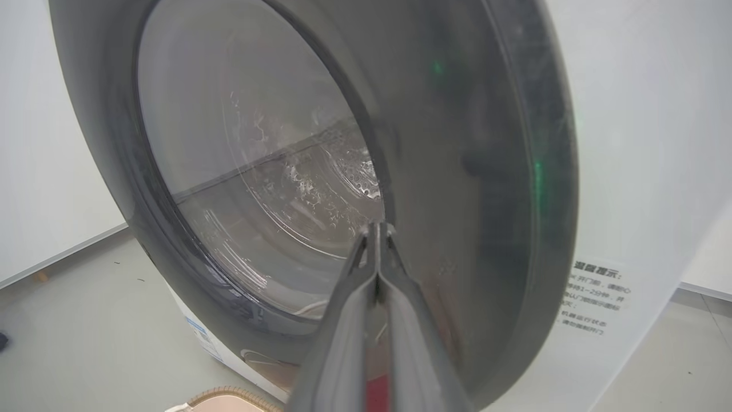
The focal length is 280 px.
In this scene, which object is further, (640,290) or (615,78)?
(640,290)

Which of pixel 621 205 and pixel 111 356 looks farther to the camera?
pixel 111 356

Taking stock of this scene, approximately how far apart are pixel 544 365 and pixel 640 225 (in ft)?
0.376

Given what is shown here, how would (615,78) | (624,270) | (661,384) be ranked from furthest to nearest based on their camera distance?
1. (661,384)
2. (624,270)
3. (615,78)

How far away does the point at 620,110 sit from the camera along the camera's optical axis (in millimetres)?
116

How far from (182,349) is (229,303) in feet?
1.411

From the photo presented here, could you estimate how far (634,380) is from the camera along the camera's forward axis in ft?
1.733

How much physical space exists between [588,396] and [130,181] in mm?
460

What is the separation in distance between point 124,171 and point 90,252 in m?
0.985

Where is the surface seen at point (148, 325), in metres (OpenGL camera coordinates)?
(-0.538, -0.242, -0.673)

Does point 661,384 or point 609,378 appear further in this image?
point 661,384

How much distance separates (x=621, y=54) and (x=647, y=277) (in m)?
0.109

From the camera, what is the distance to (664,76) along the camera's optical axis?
104 mm

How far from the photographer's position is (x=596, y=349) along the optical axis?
168mm

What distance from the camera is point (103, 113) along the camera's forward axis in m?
0.250

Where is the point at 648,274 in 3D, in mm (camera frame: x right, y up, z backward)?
(146, -24, -137)

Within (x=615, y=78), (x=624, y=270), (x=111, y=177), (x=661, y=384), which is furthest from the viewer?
(x=661, y=384)

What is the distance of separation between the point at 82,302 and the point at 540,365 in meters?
1.064

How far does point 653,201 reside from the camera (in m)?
0.124

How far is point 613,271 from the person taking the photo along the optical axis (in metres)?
0.144

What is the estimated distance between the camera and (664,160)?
0.115 meters

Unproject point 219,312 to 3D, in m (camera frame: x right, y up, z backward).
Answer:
(-0.171, -0.099, -0.323)

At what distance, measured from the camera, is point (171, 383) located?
54.5cm
